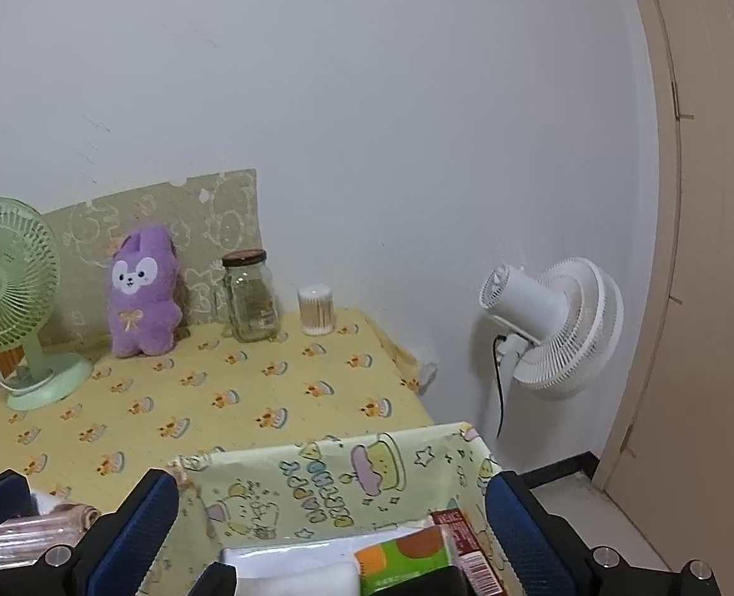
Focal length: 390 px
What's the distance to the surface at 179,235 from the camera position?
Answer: Approx. 64.0 centimetres.
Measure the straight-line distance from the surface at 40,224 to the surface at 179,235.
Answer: Approx. 28.0 centimetres.
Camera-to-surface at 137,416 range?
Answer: Approx. 40.2 centimetres.
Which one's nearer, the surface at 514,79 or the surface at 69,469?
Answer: The surface at 69,469.
